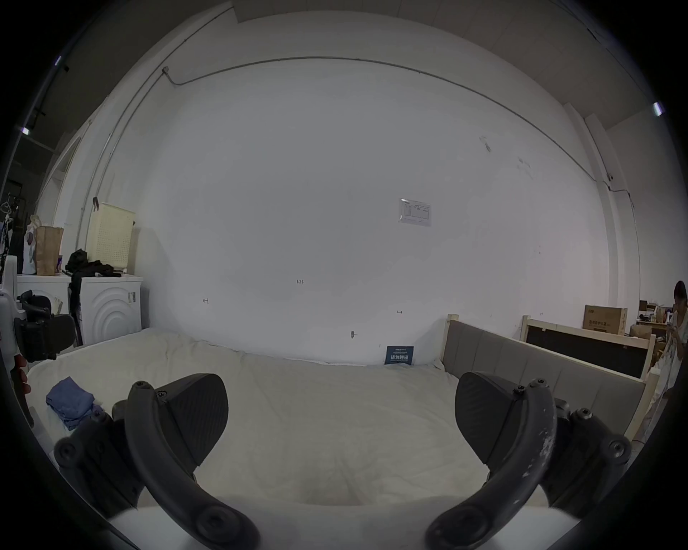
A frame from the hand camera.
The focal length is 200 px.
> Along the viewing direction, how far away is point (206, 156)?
Relative to the camera, point (206, 156) sits at a depth of 115.8 centimeters.
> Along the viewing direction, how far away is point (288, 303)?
Relative to the camera, point (288, 303) sits at a depth of 116.6 centimeters.
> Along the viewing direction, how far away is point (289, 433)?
Relative to the camera, point (289, 433) sits at a depth of 48.4 centimeters.
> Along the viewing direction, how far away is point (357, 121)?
Relative to the camera, point (357, 121) sits at a depth of 121.4 centimeters.
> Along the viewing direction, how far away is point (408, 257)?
Relative to the camera, point (408, 257) sits at a depth of 121.1 centimeters.
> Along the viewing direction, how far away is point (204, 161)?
Relative to the camera, point (204, 161) sits at a depth of 115.7 centimeters.
